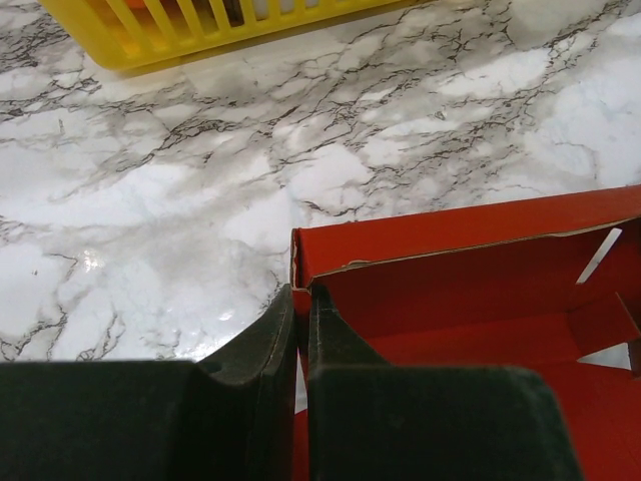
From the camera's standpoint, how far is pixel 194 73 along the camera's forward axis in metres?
0.227

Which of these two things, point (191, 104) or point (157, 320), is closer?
point (157, 320)

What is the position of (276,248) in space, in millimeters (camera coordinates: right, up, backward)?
(-23, -1, -197)

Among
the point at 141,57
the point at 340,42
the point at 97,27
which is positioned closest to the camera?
the point at 97,27

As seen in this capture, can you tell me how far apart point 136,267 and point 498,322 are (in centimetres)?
17.5

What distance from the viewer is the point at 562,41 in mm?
242

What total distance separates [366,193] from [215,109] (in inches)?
3.84

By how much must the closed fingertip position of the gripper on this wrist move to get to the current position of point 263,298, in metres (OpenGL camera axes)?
(-0.022, -0.007, -0.040)

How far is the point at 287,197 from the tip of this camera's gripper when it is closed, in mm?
72

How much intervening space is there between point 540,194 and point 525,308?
0.070 metres

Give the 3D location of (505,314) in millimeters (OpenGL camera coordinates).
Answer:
(83, -31, -178)

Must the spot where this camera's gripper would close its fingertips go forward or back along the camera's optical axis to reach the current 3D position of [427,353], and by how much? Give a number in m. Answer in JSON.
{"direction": "forward", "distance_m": 0.027}

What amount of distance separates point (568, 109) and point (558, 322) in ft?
0.421

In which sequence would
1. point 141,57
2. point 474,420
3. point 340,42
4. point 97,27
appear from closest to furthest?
1. point 474,420
2. point 97,27
3. point 141,57
4. point 340,42

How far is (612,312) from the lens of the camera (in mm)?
164

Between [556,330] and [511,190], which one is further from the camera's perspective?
[511,190]

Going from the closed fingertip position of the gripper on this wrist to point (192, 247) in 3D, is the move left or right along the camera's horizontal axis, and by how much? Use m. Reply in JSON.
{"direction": "left", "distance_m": 0.059}

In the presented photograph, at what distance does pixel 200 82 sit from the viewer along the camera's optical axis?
0.740 feet

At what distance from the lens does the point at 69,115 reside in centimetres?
21.7

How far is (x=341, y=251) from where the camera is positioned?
0.379 feet

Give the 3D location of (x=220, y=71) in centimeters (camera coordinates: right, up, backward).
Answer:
(-6.0, 10.2, -22.8)

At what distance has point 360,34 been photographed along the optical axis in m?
0.239

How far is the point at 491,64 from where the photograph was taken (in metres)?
0.235

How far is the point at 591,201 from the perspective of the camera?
0.419 feet

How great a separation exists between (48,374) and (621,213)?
0.147 m

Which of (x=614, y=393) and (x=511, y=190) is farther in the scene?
(x=511, y=190)

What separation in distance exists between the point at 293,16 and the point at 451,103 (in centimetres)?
10.2
